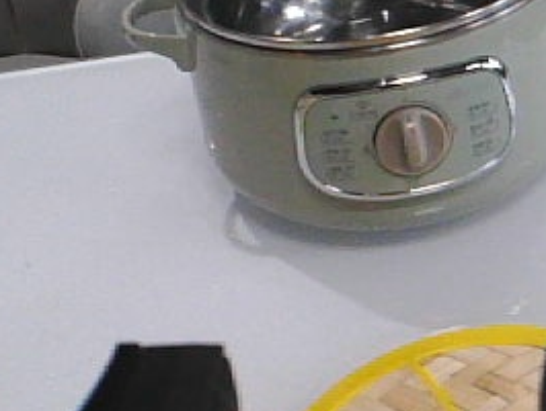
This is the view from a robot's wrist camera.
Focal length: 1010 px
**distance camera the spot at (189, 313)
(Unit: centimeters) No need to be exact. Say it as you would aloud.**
Fifty-nine centimetres.

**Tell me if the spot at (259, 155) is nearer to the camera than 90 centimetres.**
Yes.

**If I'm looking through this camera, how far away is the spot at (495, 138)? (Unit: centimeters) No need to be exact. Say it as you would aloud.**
Fifty-five centimetres.

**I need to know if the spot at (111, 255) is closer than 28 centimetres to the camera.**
No.

